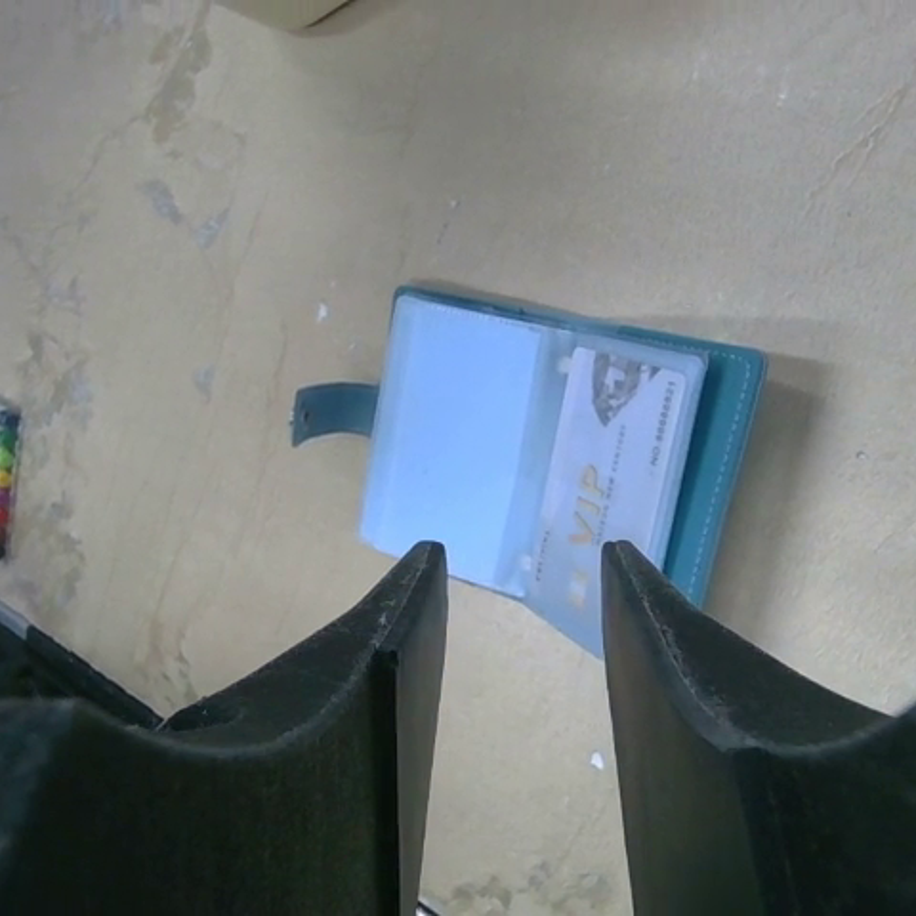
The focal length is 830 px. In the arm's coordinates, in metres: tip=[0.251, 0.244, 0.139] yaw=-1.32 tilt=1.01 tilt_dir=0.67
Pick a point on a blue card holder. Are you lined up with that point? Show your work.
Blue card holder: pixel (457, 415)
Spot straight below the gripper: (714, 524)
Gap right in the picture ≈ -0.101 m
Gap up in the picture ≈ 0.035 m
Picture right, in the arm's axes = (cos(yaw), sin(yaw)) = (cos(-1.32), sin(-1.32)) = (0.248, -0.969)
Picture up, in the arm's axes = (-sin(yaw), cos(yaw)) = (0.969, 0.248)
Move = gap right × picture right + gap up × picture up = -0.101 × (0.248, -0.969) + 0.035 × (0.969, 0.248) = (0.009, 0.107) m
New position = tip + move = (0.251, 0.244) + (0.009, 0.107) = (0.260, 0.351) m
Length of the move = √(0.009² + 0.107²) = 0.107 m
Lined up (within 0.02 m)? 0.107 ≥ 0.02, so no
